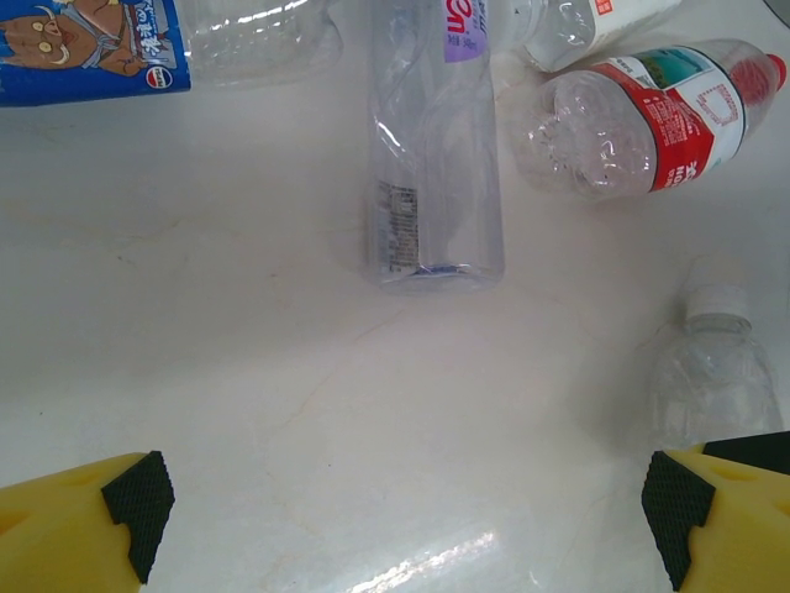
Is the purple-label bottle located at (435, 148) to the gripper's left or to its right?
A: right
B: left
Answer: A
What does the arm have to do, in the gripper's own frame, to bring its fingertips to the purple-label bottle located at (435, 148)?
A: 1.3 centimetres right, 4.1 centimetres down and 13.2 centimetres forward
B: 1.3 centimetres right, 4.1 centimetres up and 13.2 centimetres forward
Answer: B
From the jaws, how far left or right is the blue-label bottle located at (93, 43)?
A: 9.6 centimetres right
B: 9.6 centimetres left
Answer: B
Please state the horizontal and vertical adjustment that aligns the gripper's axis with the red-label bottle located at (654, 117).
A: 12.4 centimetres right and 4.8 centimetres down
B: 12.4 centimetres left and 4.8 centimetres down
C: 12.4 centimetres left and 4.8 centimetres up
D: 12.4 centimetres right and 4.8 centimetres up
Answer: D
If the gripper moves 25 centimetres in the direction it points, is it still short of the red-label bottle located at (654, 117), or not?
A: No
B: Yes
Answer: A
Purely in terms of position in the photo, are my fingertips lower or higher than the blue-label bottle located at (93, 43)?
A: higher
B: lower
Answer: B
